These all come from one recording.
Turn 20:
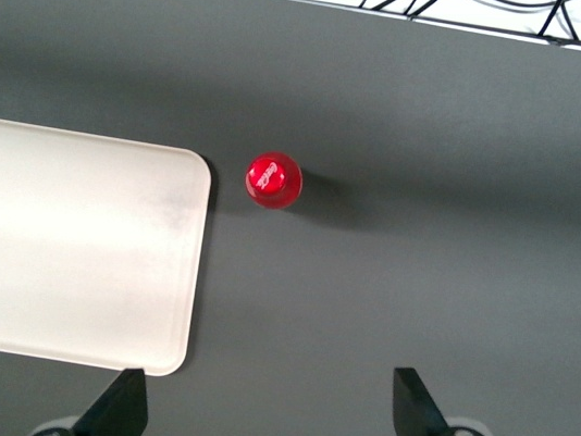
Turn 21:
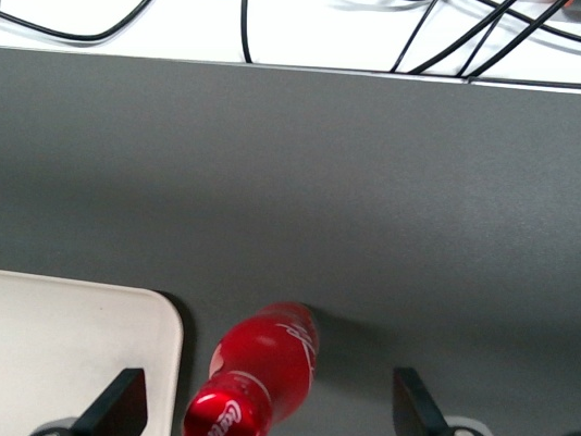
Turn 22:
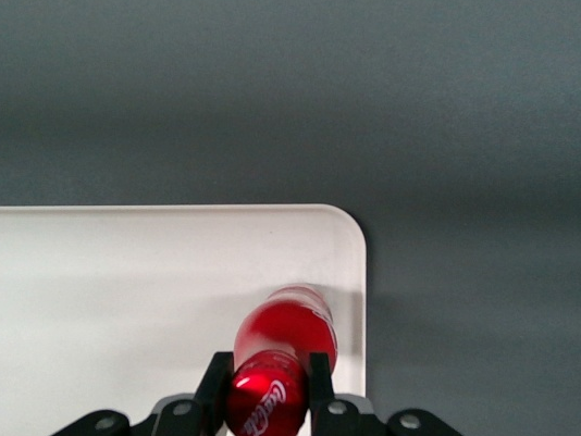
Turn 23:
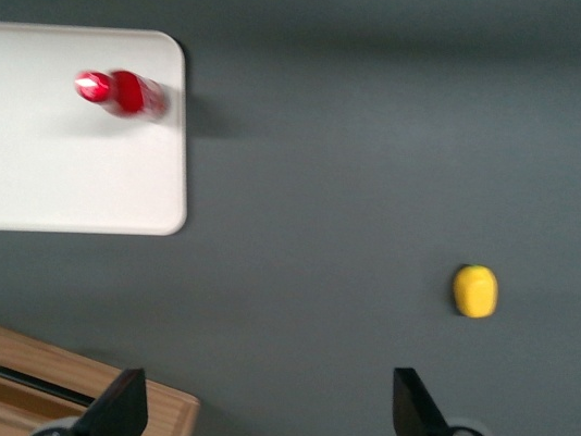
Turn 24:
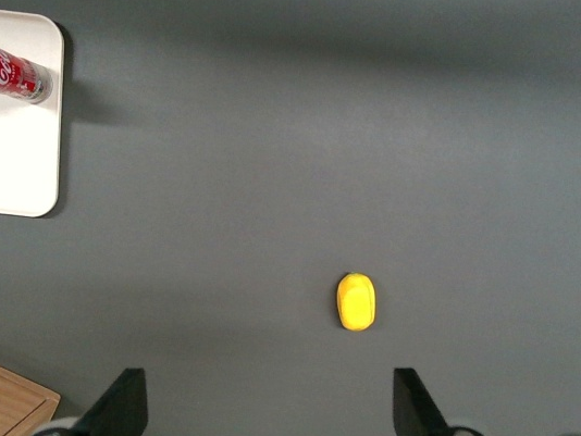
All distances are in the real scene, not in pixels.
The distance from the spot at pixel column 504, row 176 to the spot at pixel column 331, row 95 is 26.3 cm.
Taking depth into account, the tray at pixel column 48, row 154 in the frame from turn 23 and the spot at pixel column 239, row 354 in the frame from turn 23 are 39.1 cm apart.
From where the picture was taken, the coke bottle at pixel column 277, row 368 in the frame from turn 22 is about 13.4 cm away.
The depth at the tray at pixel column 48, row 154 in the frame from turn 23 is 56.7 cm.
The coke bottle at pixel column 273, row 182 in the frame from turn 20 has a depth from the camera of 30.4 cm.
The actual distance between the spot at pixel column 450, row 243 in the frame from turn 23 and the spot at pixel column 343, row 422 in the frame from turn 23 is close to 33.1 cm.
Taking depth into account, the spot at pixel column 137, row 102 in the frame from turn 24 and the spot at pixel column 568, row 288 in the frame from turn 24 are 65.5 cm apart.
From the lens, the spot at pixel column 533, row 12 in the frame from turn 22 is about 31.3 cm away.
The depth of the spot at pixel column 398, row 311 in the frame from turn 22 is 31.6 cm.
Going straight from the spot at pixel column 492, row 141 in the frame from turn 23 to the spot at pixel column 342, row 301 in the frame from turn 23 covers 31.1 cm.
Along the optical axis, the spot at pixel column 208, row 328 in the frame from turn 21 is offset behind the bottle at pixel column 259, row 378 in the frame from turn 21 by 15.8 cm.
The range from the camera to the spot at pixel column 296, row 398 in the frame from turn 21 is 18.6 cm.
